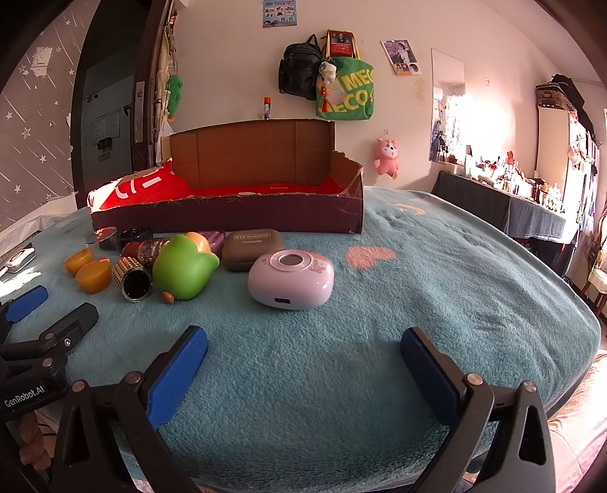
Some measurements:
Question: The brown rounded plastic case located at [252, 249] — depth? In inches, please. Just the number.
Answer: 6.5

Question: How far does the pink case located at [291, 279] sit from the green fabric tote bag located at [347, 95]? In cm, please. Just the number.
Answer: 123.0

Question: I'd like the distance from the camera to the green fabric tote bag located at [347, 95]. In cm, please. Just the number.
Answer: 95.7

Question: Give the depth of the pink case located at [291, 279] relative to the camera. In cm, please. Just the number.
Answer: 12.4

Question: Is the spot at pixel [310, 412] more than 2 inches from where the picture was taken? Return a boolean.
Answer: True

